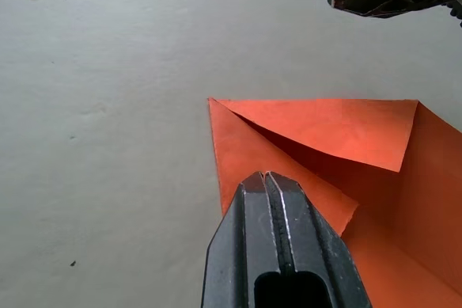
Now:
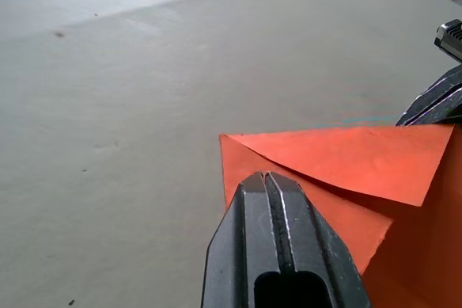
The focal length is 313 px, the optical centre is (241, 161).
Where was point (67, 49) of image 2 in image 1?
[42, 13]
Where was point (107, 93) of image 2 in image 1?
[89, 58]
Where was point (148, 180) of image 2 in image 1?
[138, 145]
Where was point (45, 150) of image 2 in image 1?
[30, 118]
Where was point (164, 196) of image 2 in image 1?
[155, 161]
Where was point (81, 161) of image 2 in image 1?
[69, 128]
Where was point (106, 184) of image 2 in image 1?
[96, 150]
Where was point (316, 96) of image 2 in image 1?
[301, 60]
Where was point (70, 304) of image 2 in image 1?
[71, 265]
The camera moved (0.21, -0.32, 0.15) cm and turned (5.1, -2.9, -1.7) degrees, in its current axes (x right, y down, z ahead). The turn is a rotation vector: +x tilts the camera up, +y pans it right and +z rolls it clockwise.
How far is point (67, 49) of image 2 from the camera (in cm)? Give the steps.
Match in image 1: (42, 13)
Lens distortion: small
Without the rotation = (42, 13) rotated by (-5.1, 2.9, 1.7) degrees = (74, 44)
Disparity in x = 74 - 67 = 7 px, too small to triangulate
Depth ≈ 13.8 cm
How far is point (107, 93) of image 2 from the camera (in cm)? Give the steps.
Match in image 1: (89, 58)
Lens distortion: small
Without the rotation = (89, 58) rotated by (-5.1, 2.9, 1.7) degrees = (114, 86)
Disparity in x = 114 - 107 = 7 px, too small to triangulate
Depth ≈ 12.8 cm
